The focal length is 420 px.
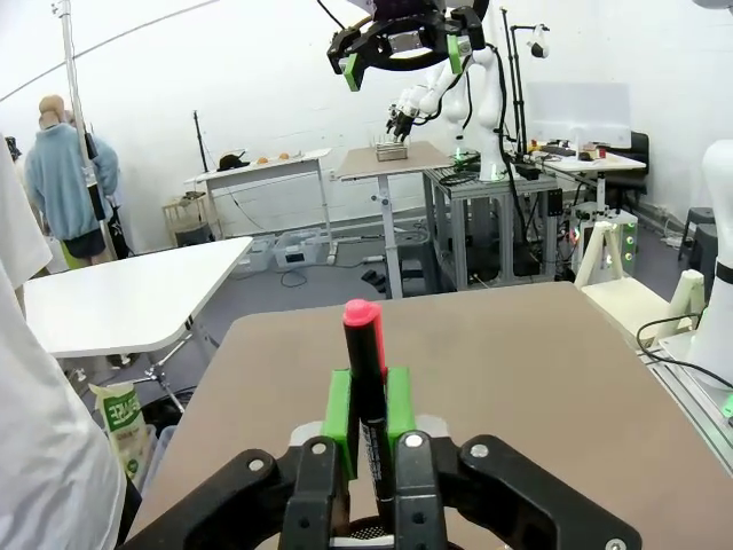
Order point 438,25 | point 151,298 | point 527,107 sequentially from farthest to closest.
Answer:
point 527,107
point 151,298
point 438,25

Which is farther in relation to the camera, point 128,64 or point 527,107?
point 128,64

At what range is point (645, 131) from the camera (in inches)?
120.78

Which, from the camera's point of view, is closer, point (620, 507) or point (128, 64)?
point (620, 507)

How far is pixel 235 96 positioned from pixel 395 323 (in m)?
3.71

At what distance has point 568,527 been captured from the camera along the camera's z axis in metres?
0.07

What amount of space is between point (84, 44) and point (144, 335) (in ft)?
14.68

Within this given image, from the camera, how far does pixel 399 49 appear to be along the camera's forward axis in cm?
36.8

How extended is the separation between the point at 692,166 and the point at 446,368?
11.210ft

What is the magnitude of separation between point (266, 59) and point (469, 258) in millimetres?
2674

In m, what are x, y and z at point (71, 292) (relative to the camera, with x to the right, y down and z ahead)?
(-0.868, 0.027, 0.994)

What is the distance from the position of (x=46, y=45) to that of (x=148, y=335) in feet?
16.07

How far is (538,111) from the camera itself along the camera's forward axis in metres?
2.19

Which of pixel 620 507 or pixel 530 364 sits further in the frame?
pixel 530 364

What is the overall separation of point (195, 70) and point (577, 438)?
4.23 meters

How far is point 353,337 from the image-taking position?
0.13 metres

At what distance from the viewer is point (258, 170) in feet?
10.10

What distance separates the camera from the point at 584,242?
2.29m

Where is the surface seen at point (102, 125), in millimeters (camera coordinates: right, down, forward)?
(-2833, -1674, 3549)

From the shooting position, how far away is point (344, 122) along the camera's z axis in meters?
3.72

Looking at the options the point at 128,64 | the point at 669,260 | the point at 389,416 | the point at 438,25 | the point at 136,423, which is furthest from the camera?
the point at 128,64

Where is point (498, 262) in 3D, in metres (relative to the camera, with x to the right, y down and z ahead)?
(0.767, -0.121, 2.391)

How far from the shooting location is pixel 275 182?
12.887 feet
